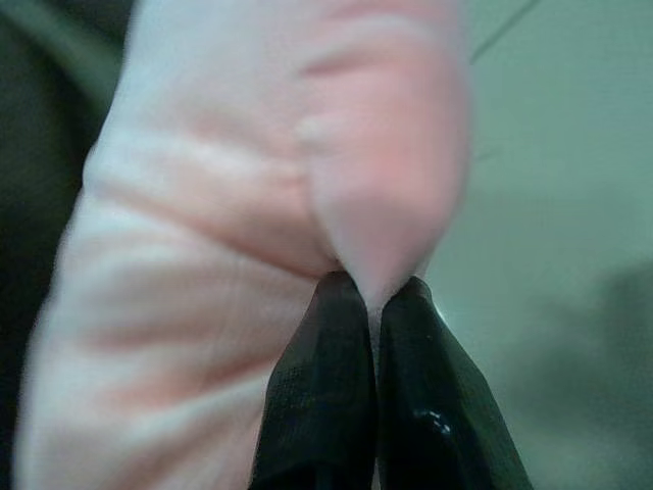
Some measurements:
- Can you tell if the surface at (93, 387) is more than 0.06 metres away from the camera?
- Yes.
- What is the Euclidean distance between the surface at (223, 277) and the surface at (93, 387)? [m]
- Taking depth into account, the surface at (223, 277) and the surface at (93, 387) are 0.036 metres apart.
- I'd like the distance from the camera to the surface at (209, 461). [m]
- The estimated depth of the surface at (209, 461) from the camera is 0.080 metres.
